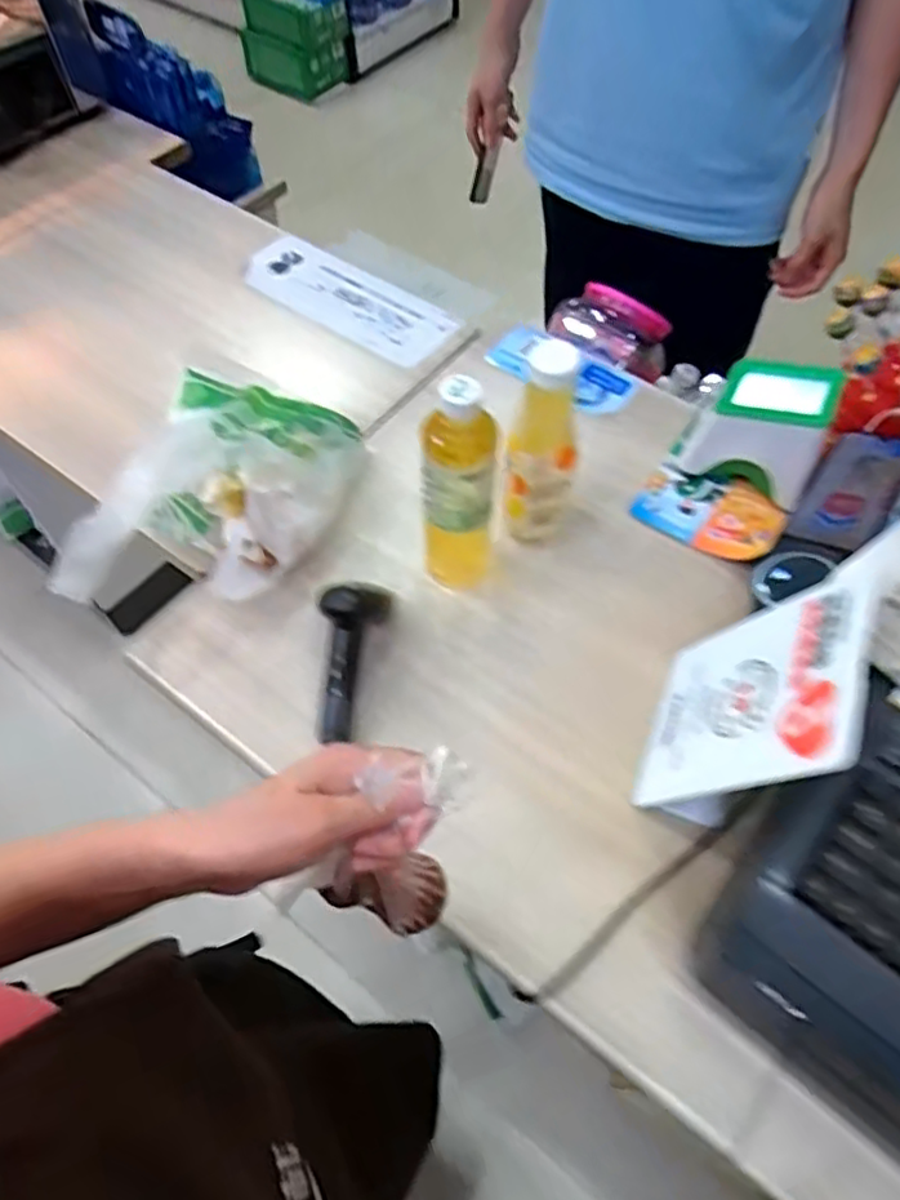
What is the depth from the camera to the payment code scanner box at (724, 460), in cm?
73.3
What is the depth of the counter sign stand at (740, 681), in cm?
54.2
